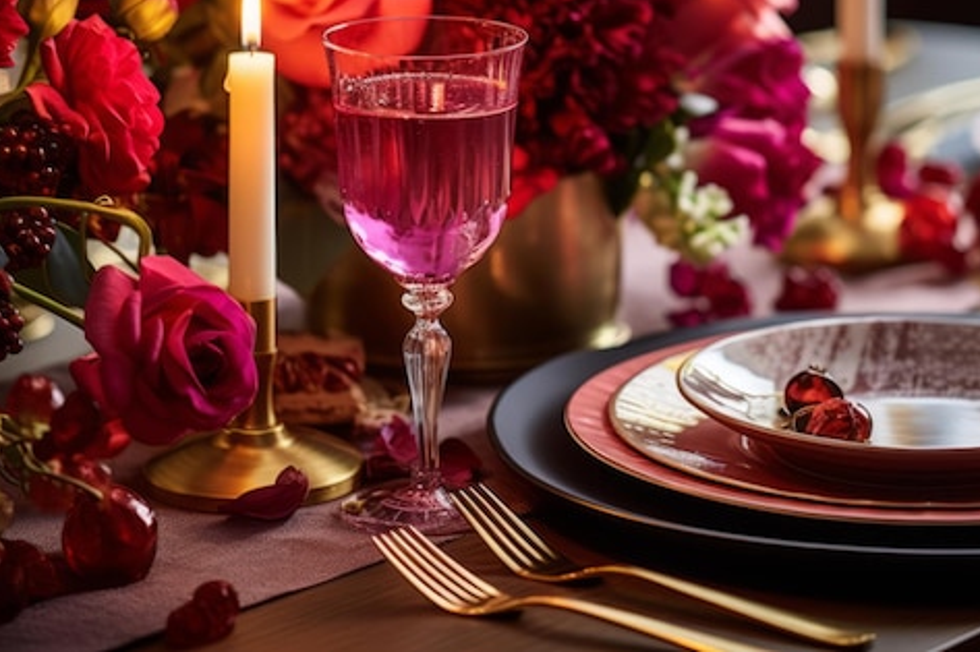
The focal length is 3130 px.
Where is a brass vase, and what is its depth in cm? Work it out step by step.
Pixel: (496, 290)
Opposite edges: (318, 332), (616, 265)
Apparent span = sqrt((616 - 318)^2 + (332 - 265)^2) = 305 px
True span ≈ 13.0 cm
Distance from the camera = focal length * true span / apparent span = 3130 * 13.0 / 305 = 133.4 cm
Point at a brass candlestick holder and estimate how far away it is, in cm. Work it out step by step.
Pixel: (253, 446)
Opposite edges: (156, 493), (326, 433)
Apparent span = sqrt((326 - 156)^2 + (493 - 433)^2) = 180 px
True span ≈ 6.8 cm
Distance from the camera = focal length * true span / apparent span = 3130 * 6.8 / 180 = 118.2 cm
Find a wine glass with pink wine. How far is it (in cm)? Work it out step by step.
Pixel: (423, 199)
Opposite edges: (415, 526), (427, 17)
Apparent span = sqrt((427 - 415)^2 + (526 - 17)^2) = 509 px
True span ≈ 18.5 cm
Distance from the camera = focal length * true span / apparent span = 3130 * 18.5 / 509 = 113.8 cm
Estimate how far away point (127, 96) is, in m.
1.113
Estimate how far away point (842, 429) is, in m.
1.135
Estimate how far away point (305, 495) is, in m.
1.161
